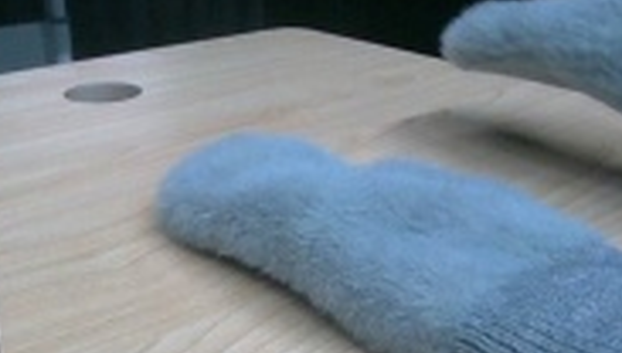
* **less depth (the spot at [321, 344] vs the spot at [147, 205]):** the spot at [321, 344]
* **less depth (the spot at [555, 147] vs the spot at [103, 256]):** the spot at [103, 256]
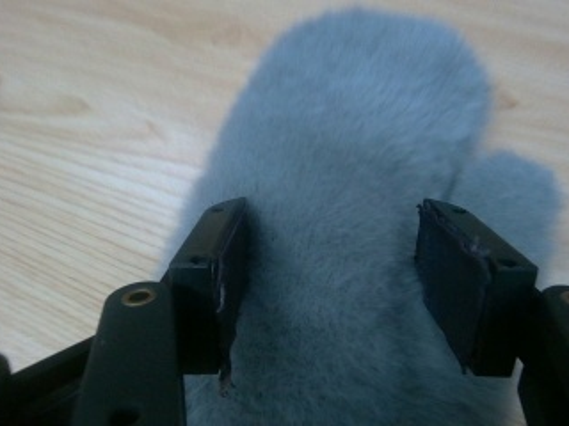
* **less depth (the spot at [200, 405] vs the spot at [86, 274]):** the spot at [200, 405]
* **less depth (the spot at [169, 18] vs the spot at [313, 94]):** the spot at [313, 94]
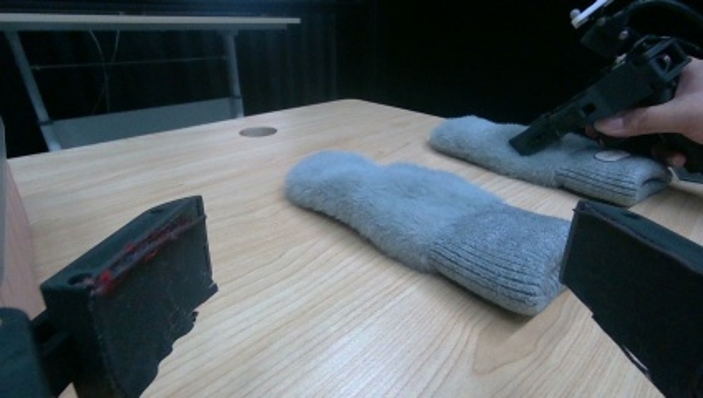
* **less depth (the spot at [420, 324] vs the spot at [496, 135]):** the spot at [420, 324]
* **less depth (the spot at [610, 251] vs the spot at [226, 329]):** the spot at [610, 251]
